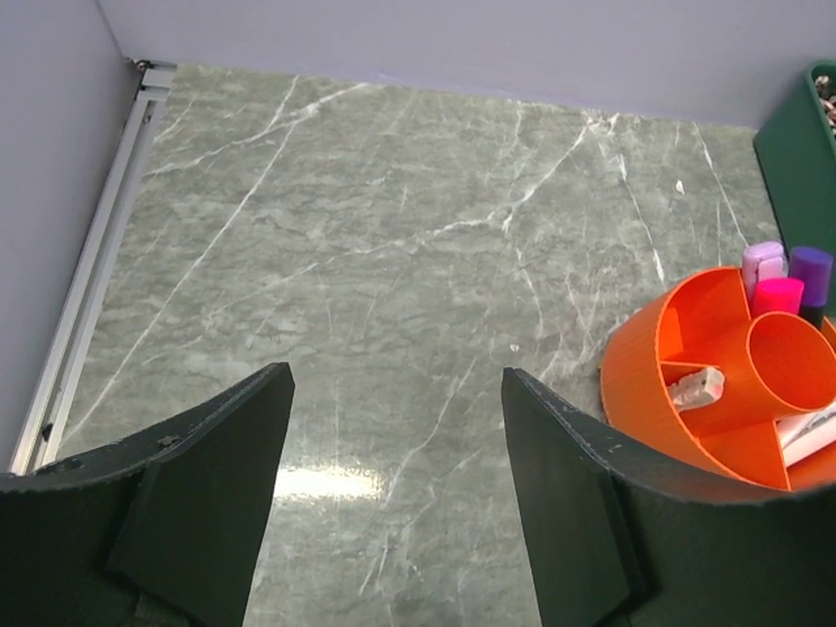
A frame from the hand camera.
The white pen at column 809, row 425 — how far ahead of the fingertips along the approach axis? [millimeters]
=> 77 millimeters.
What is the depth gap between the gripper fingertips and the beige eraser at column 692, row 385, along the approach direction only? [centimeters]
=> 9.0 centimeters.
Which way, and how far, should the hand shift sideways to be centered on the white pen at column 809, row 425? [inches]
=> Right 10.3 inches.
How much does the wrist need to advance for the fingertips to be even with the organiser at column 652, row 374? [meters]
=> 0.095 meters.
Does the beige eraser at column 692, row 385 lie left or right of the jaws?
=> Right.
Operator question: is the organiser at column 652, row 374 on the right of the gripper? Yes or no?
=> Yes.
